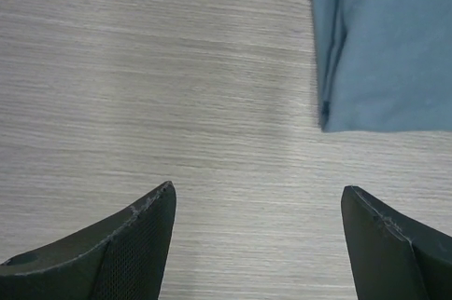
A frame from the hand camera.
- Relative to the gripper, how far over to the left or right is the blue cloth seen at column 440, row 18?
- 14.4 centimeters right.
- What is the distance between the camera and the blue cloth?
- Around 29.6 centimeters.
